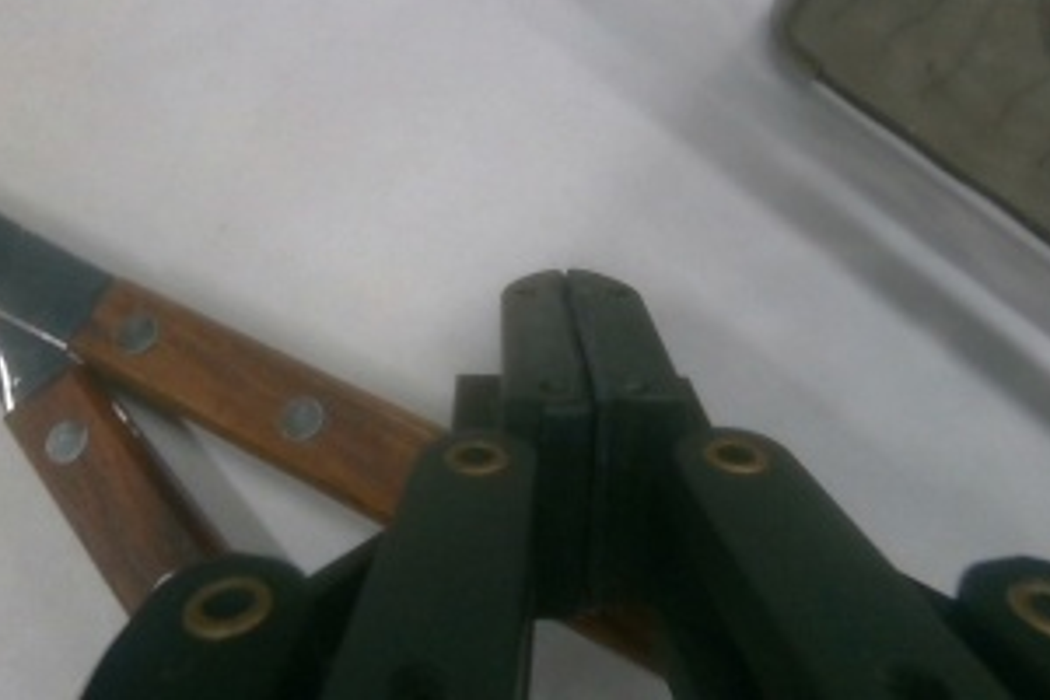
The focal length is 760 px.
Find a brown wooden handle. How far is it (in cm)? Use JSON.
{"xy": [145, 533], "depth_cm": 10.0}
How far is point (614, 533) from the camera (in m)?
0.08
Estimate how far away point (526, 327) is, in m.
0.09
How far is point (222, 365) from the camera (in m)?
0.11
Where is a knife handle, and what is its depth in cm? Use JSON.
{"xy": [292, 414], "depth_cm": 10.3}
